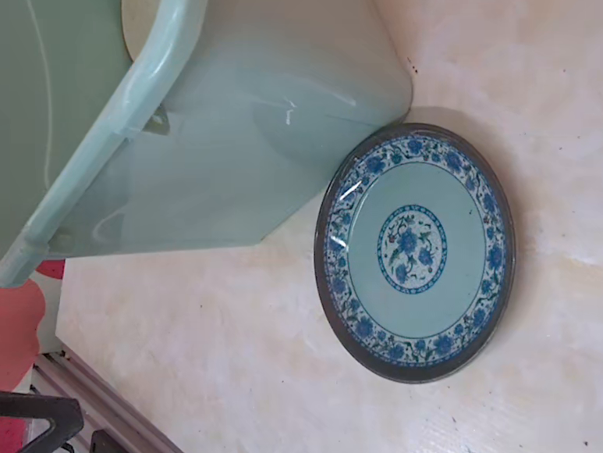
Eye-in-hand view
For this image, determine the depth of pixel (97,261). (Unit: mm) 670
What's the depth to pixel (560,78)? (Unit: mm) 278
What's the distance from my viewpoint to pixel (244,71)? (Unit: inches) 9.6
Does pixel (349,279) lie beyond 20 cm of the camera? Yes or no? Yes.
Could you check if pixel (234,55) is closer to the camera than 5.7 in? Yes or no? No.
